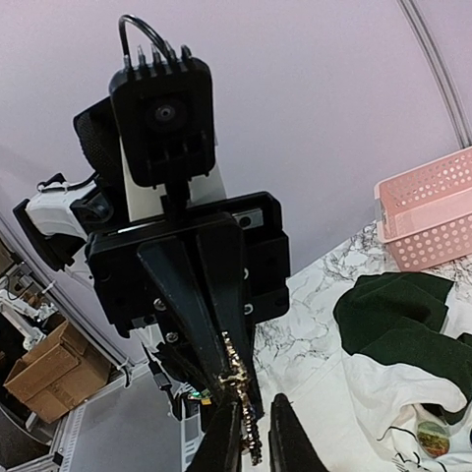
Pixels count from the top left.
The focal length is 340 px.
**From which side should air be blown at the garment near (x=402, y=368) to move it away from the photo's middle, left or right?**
left

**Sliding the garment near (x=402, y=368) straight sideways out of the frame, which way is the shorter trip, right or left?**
right

